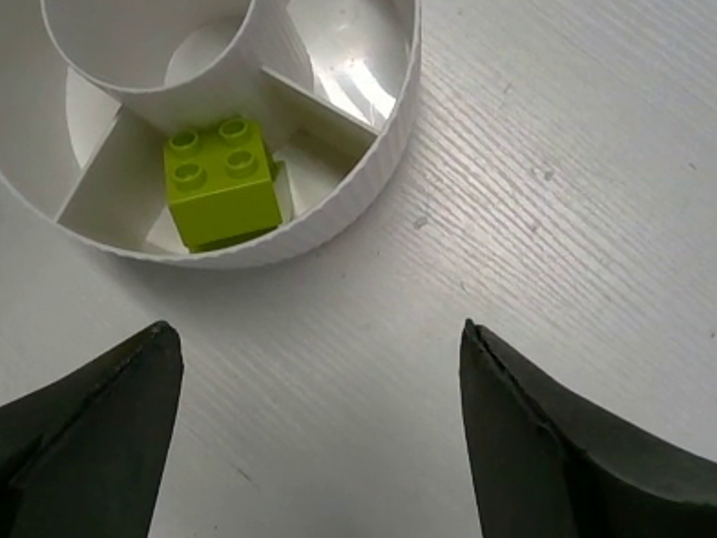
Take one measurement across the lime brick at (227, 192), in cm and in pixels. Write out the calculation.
True size: about 3.9 cm
Opposite edges: (208, 126), (242, 241)
Size in the image = sqrt((242 - 208)^2 + (241 - 126)^2) = 120 px
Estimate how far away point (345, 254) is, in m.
0.302
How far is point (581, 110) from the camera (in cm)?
29.7
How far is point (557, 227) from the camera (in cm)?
29.4
